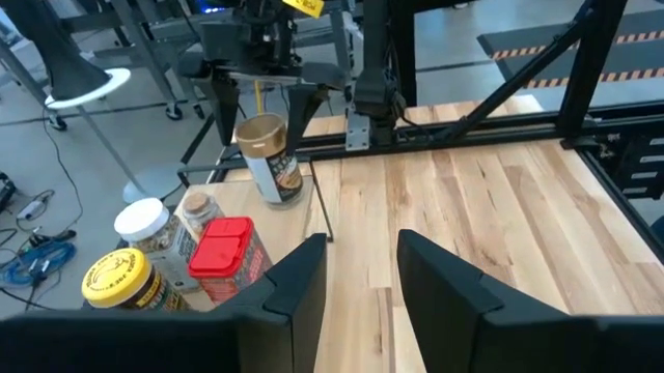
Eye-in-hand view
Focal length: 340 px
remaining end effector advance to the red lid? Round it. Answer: 15cm
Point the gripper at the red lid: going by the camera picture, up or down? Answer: down
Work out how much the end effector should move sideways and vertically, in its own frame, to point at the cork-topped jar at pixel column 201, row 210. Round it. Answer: left 16cm and down 10cm
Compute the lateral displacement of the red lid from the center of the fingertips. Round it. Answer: left 11cm
